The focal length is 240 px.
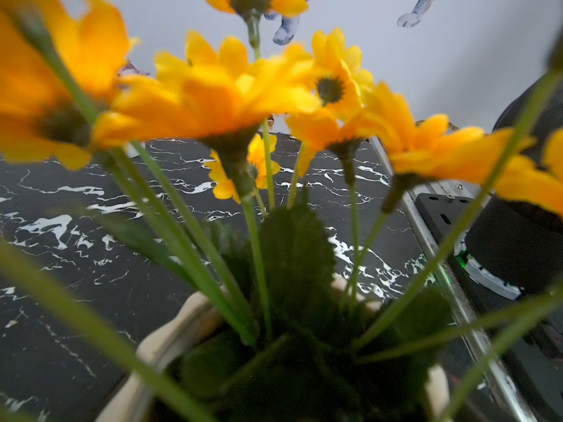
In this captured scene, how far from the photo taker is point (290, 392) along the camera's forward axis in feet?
0.215

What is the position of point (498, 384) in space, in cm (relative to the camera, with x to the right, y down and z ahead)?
(13.3, 9.9, 14.4)

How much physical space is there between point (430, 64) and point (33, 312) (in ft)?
1.799

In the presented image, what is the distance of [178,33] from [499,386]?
21.60 inches

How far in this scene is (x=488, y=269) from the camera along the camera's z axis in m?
0.181

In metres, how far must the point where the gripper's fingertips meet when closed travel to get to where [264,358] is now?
0.024

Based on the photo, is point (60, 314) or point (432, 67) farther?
point (432, 67)

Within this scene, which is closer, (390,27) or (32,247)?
(32,247)

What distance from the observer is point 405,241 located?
0.233 meters

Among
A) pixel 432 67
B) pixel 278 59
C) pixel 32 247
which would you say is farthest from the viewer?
pixel 432 67

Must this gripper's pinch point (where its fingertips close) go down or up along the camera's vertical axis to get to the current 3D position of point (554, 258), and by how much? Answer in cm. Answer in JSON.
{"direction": "up", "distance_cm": 1.9}

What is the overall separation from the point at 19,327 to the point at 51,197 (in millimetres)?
147

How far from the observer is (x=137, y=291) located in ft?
0.572

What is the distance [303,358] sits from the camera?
0.073 metres

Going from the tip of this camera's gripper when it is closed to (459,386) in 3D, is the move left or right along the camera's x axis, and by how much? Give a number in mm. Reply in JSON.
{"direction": "right", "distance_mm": 45}

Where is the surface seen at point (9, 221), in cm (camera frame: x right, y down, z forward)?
(-24.9, 0.9, 21.8)

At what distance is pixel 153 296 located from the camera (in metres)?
0.173

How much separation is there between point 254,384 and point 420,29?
1.570 ft

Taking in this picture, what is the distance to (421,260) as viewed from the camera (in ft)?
0.705

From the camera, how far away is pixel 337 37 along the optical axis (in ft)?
0.305

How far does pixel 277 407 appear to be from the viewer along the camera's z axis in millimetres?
62

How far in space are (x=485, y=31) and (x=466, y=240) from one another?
0.355 metres

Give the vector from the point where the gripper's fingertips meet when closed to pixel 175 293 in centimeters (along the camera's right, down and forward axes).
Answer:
(-7.9, 0.8, 8.0)

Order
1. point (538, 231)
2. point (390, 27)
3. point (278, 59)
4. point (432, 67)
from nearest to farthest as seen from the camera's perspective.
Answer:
point (278, 59) < point (538, 231) < point (390, 27) < point (432, 67)

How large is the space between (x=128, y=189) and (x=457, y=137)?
0.293 feet

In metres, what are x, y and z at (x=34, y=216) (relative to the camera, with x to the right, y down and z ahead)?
(-0.233, 0.005, 0.225)

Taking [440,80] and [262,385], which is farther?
[440,80]
